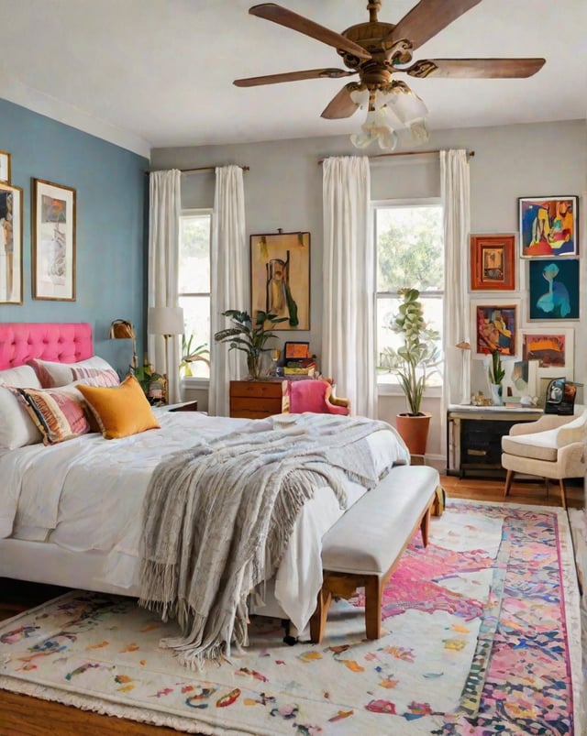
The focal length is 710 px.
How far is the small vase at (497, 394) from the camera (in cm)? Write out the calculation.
Edge pixels: (496, 384), (497, 406)
Actual size ≈ 18.1 cm
Size in the image = √((497 - 496)² + (406 - 384)²) = 22 px
Depth = focal length · actual size / size in the image = 710 · 18.1 / 22 = 584.1 cm
